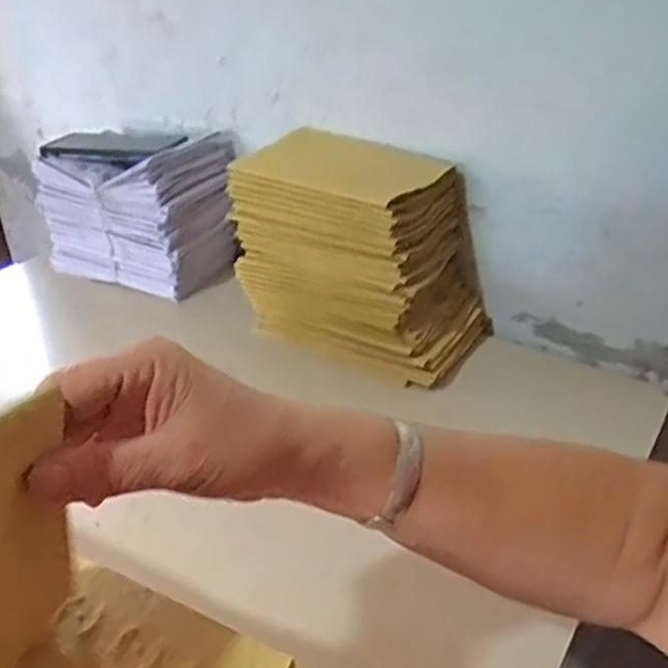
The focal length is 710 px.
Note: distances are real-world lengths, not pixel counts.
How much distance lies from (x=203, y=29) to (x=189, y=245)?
0.814 feet

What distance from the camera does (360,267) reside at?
2.240 feet

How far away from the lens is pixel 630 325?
0.721m

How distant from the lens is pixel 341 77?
72.3cm

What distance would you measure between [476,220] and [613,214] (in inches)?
5.63

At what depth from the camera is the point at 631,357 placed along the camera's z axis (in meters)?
0.721

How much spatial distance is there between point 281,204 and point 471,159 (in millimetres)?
193

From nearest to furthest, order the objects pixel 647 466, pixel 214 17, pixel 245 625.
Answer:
pixel 647 466 → pixel 245 625 → pixel 214 17

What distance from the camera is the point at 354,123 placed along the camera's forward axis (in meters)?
0.766

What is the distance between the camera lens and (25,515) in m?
0.262

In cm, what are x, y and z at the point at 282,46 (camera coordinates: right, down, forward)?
(-5.5, -30.4, 75.3)

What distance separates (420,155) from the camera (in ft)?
2.460

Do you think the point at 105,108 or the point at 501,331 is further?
the point at 105,108

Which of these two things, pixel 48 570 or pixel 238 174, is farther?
pixel 238 174

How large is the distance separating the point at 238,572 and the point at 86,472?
266 mm

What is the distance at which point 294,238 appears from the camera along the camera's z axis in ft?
2.334

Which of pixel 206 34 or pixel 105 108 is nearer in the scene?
pixel 206 34

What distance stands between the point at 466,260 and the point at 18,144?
749 millimetres

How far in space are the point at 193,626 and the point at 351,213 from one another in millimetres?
433

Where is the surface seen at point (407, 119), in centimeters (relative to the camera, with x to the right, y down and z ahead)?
(7.3, -21.4, 71.0)

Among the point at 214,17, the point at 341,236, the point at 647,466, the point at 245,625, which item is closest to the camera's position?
the point at 647,466

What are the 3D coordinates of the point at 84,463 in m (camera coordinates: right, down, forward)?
(-0.093, 0.048, 0.263)

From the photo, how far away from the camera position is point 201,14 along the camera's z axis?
2.613ft
